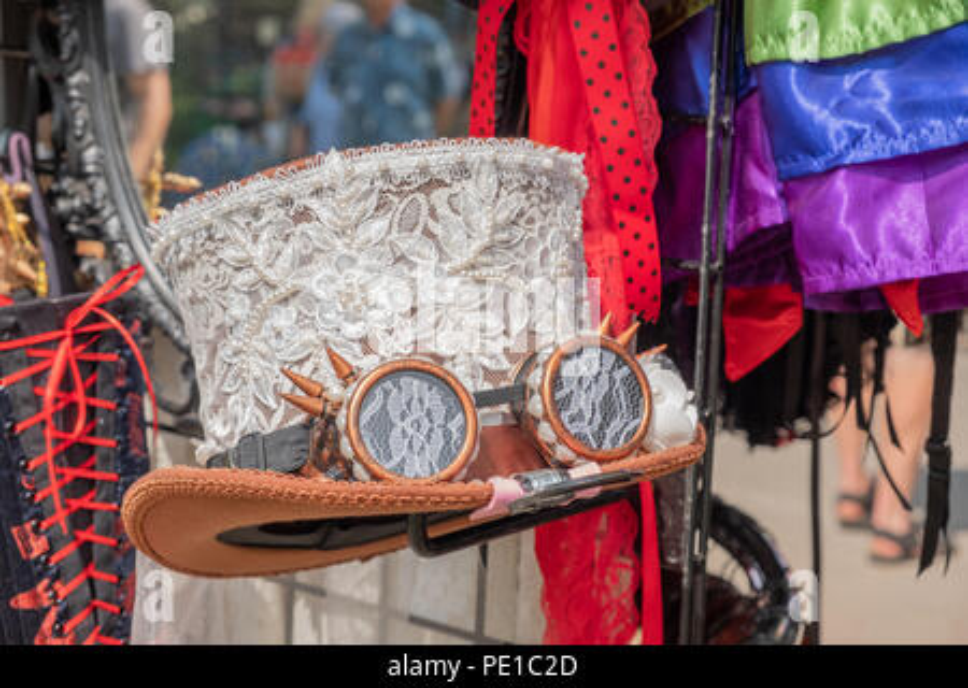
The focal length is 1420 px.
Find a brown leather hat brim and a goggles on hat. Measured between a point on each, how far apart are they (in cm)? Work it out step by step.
Brown leather hat brim: pixel (278, 497), depth: about 68.7 cm
Goggles on hat: pixel (448, 413), depth: about 71.0 cm
Offset across the image: about 9.1 cm
Depth offset = 71.0 - 68.7 = 2.3 cm
Distance = sqrt(offset across the image^2 + depth offset^2) = sqrt(9.1^2 + 2.3^2) = 9.4 cm
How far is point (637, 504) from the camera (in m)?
0.96
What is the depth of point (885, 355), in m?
0.99
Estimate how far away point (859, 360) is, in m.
1.00
